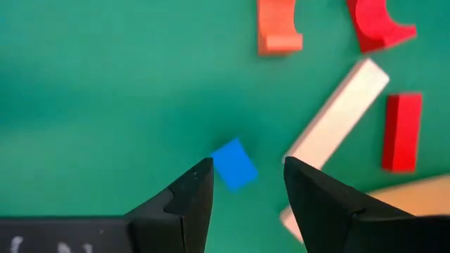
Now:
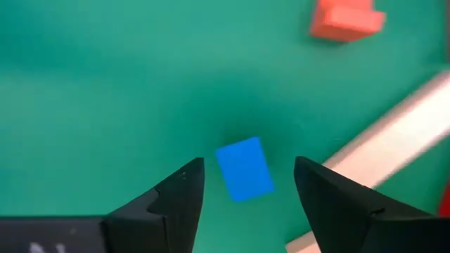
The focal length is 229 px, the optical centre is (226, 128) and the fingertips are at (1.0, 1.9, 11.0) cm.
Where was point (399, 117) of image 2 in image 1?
[335, 101]
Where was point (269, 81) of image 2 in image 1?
[237, 94]
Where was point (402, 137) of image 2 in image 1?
[340, 115]
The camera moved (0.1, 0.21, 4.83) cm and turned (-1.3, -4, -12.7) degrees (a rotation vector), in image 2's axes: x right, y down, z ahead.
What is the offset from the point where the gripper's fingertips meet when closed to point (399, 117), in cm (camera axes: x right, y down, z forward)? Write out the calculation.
Same point in image 1: (335, 101)
Lens distortion: small
Without the rotation = (335, 101) rotated by (1.3, 4, 12.7) degrees = (359, 122)
Parallax in x = 359 - 399 = -40 px
Pixels from centre = 359 - 226 = 133 px
Depth = (focal length · move right - pixels from centre · move ahead) / parallax = (229 · 0.1 - 133 · 4.83) / (-40) = (22.9 - 642.39) / (-40) = -619.49 / (-40) = 15.5 cm
Right of the camera = (x - centre x) · depth / focal length = (399 - 226) · 15.5 / 229 = 11.7 cm
Down from the camera = (y - centre y) · depth / focal length = (117 - 128) · 15.5 / 229 = -0.7 cm
From the fingertips = (right, down, depth) - fingertips = (11.7, -0.7, 15.5) - (1.0, 1.9, 11.0) = (10.7, -2.6, 4.5) cm
Would closing now pinch that exact spot? no
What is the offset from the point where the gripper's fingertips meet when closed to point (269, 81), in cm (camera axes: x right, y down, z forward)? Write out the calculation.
Same point in image 1: (237, 94)
Lens distortion: small
Without the rotation = (237, 94) rotated by (1.3, 4, 12.7) degrees = (261, 94)
Parallax in y = 94 - 81 = 13 px
Pixels from centre = 94 - 128 = -34 px
Depth = (focal length · move down - pixels from centre · move ahead) / parallax = (229 · 0.21 - (-34) · 4.83) / 13 = (48.09 - (-164.22)) / 13 = 212.31 / 13 = 16.3 cm
Right of the camera = (x - centre x) · depth / focal length = (269 - 226) · 16.3 / 229 = 3.1 cm
Down from the camera = (y - centre y) · depth / focal length = (81 - 128) · 16.3 / 229 = -3.3 cm
From the fingertips = (right, down, depth) - fingertips = (3.1, -3.3, 16.3) - (1.0, 1.9, 11.0) = (2.1, -5.2, 5.3) cm
Would closing now pinch that exact spot? no
